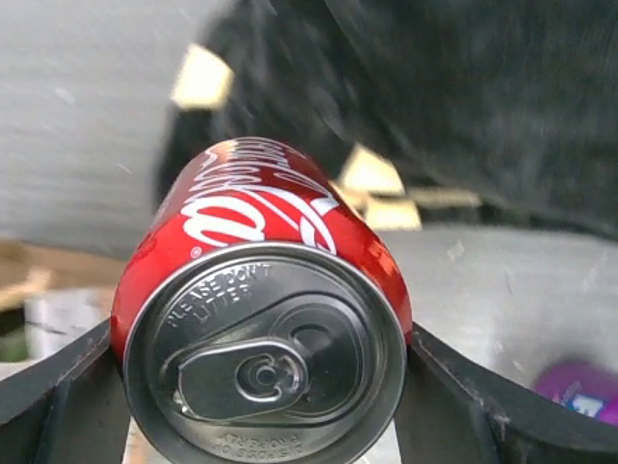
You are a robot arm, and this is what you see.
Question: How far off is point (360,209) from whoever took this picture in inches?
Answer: 15.2in or so.

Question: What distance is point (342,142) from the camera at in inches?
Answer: About 13.5in from the camera.

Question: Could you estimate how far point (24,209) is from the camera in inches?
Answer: 16.4in or so.

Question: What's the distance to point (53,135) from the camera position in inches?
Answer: The camera is 16.5in from point (53,135).

